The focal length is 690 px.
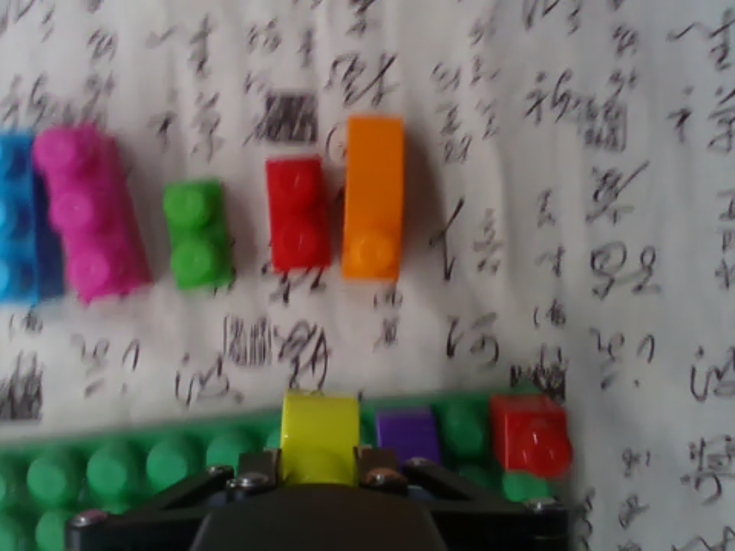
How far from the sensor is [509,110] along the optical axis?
412mm

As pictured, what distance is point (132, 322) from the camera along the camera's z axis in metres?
0.40

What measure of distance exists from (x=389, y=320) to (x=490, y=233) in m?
0.08

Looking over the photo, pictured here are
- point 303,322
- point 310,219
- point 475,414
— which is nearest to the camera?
point 310,219

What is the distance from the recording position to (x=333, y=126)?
0.40 metres

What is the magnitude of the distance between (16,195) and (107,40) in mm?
107

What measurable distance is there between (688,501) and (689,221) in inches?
6.60

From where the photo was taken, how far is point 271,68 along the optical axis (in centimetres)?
40.0

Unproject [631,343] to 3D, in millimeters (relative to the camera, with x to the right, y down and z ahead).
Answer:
(157, 41, 424)

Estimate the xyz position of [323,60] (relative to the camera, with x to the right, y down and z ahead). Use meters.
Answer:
(-0.026, -0.126, 0.402)

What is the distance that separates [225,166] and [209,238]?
50 mm

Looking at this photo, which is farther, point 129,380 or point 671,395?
point 671,395

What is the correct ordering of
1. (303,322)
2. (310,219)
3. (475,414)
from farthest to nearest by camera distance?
1. (303,322)
2. (475,414)
3. (310,219)

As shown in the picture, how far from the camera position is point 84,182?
0.35m

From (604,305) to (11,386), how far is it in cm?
35.1

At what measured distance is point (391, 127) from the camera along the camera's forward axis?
382 mm

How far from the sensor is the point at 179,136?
0.40 metres

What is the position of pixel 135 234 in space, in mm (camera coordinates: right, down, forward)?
(-132, -23, 386)

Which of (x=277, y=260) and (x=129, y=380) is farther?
(x=129, y=380)

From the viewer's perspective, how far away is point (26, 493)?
1.228ft

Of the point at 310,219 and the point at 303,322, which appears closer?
the point at 310,219

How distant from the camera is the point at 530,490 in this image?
38.3 centimetres

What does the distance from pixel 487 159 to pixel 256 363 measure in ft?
0.60
